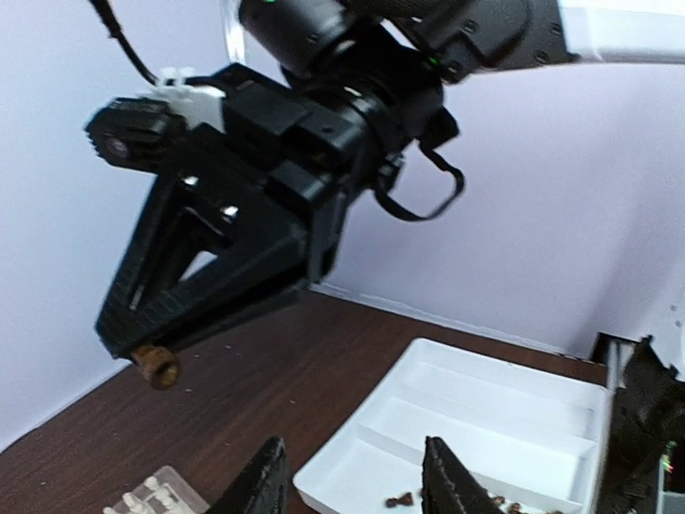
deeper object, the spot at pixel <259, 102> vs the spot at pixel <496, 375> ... The spot at pixel <496, 375>.
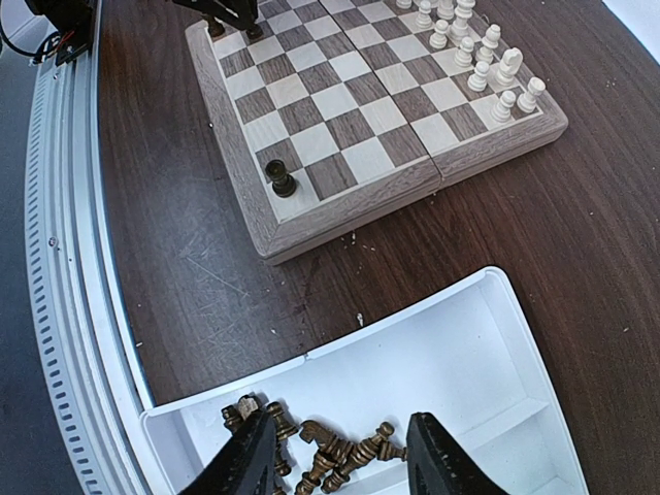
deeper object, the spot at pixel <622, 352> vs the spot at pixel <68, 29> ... The spot at pixel <68, 29>.
